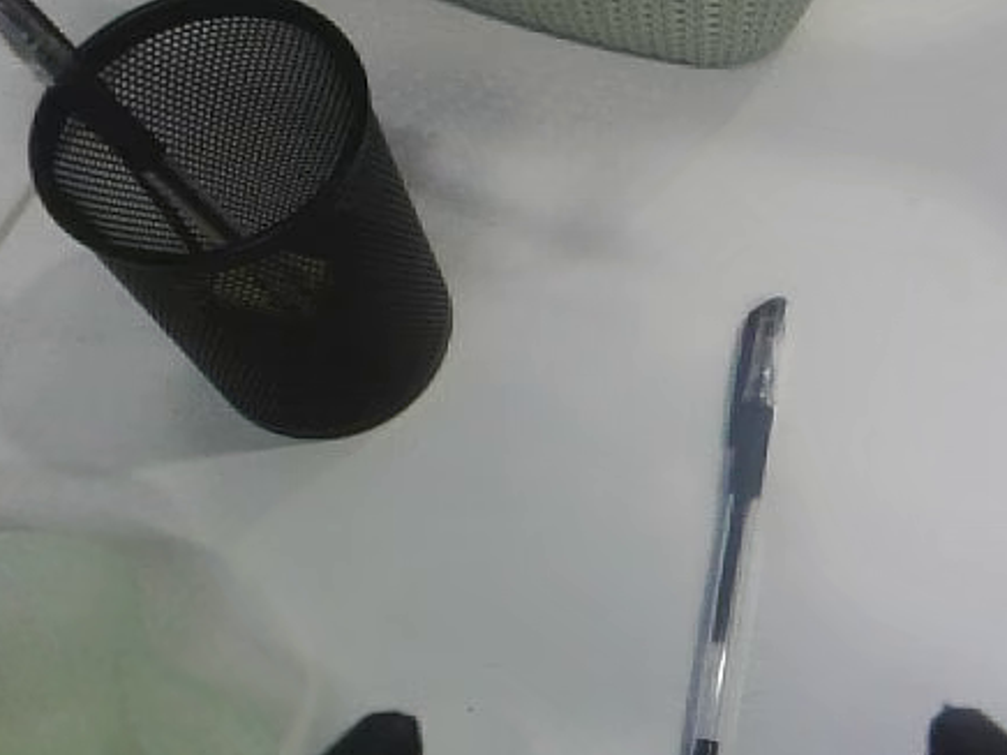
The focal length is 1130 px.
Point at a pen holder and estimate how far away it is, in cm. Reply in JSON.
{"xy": [245, 208], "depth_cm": 35.0}
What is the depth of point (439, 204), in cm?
39.3
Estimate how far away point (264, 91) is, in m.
0.319
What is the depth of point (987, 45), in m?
0.408
